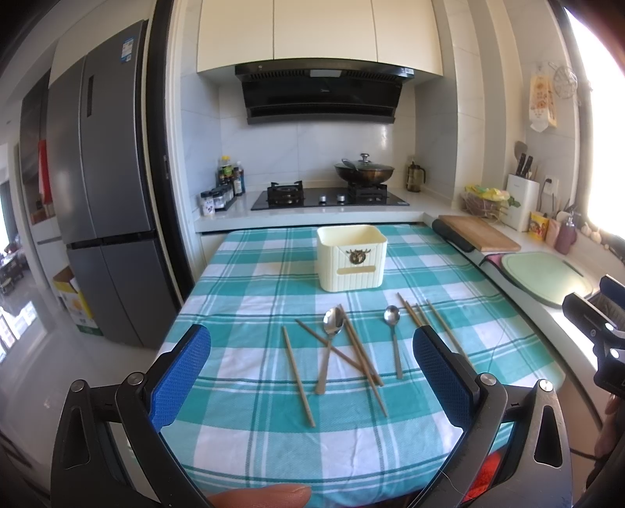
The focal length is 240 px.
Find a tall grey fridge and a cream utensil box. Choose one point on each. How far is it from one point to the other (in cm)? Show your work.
Tall grey fridge: pixel (124, 286), depth ≈ 100.9 cm
Cream utensil box: pixel (350, 253), depth ≈ 53.8 cm
Gap in the image plane ≈ 109.9 cm
Depth gap = 100.9 - 53.8 = 47.1 cm
Distance = sqrt(gap in the image plane^2 + depth gap^2) = sqrt(109.9^2 + 47.1^2) = 119.6 cm
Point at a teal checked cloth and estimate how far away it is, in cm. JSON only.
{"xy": [241, 431], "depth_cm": 27.0}
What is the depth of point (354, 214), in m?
0.981
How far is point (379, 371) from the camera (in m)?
0.368
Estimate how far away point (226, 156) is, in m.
1.260
